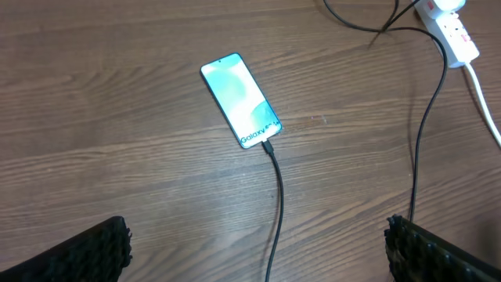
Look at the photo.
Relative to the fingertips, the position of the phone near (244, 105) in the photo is higher.
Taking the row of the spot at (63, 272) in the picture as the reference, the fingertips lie above it.
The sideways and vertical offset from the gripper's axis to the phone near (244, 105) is 1 cm left and 6 cm down.
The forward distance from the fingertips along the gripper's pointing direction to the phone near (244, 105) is 33 cm.
